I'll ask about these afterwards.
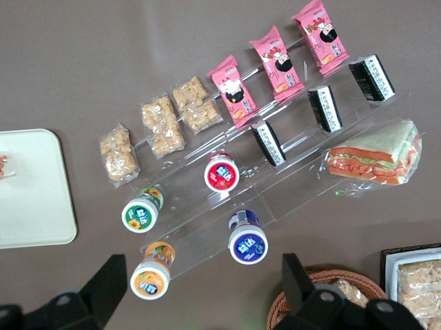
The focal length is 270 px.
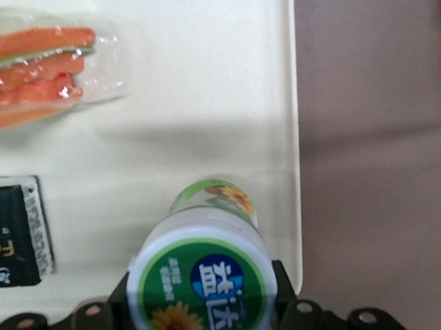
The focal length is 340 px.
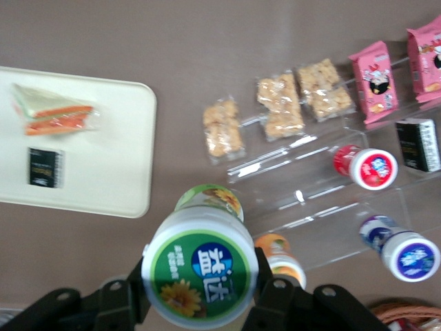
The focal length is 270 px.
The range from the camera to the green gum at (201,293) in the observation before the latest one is 12.1cm.
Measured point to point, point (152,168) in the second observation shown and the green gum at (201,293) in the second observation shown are 13.3cm apart.
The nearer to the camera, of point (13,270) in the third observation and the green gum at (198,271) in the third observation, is the green gum at (198,271) in the third observation.
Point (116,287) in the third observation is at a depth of 10.4cm.
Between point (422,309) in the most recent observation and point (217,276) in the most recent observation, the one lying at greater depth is point (422,309) in the most recent observation.
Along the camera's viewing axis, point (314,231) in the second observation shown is 24.7cm out.
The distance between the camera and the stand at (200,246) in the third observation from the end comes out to 62.5cm.
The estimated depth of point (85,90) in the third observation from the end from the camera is 55.2cm.
